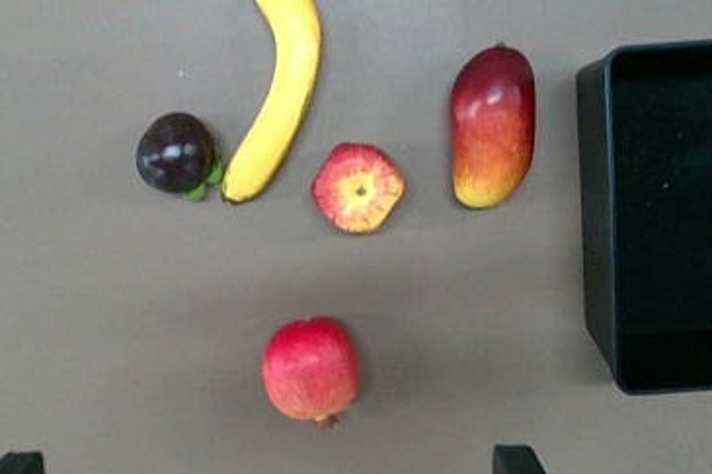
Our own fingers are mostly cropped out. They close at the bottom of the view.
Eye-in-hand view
Wrist-cam up/down from the tool axis toward the banana @ 287,6: Up
the banana @ 287,6 forward distance from tips along the gripper's axis: 417 millimetres
